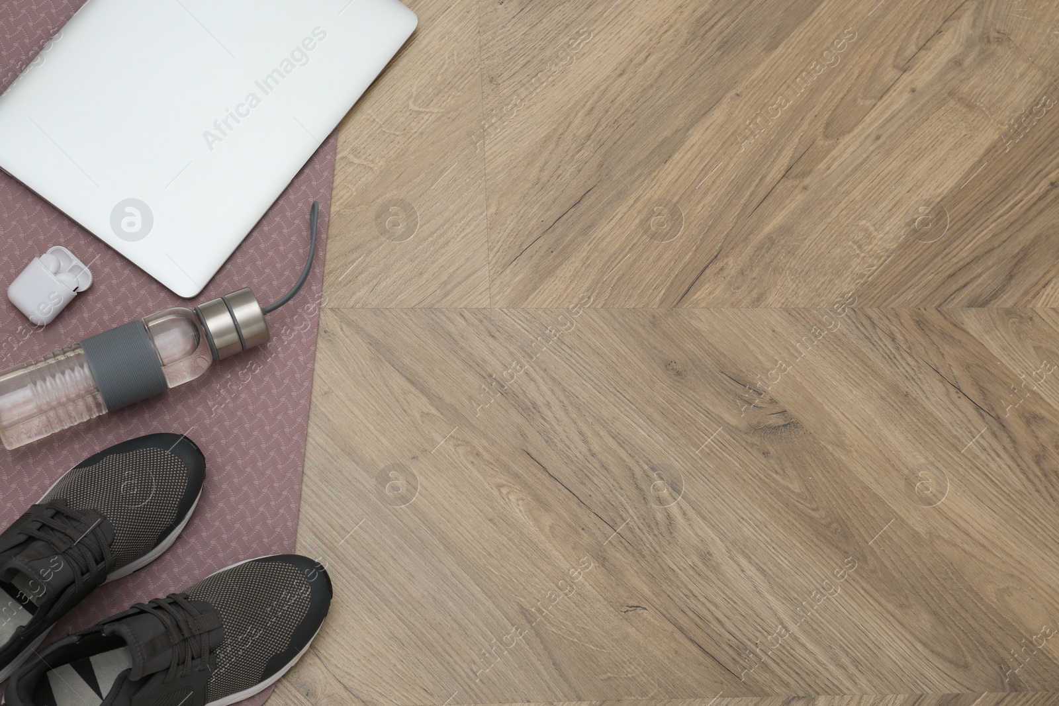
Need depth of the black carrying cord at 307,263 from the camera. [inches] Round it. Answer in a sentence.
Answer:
Relative to the camera, the black carrying cord at 307,263 sits at a depth of 33 inches.
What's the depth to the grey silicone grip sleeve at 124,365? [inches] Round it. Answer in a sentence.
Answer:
In this image, the depth of the grey silicone grip sleeve at 124,365 is roughly 30 inches.
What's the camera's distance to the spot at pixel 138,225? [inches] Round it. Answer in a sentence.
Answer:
From the lens, the spot at pixel 138,225 is about 32 inches away.
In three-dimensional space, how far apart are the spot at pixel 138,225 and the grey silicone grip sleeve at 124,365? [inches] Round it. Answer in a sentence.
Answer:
The direct distance between the spot at pixel 138,225 and the grey silicone grip sleeve at 124,365 works out to 5 inches.
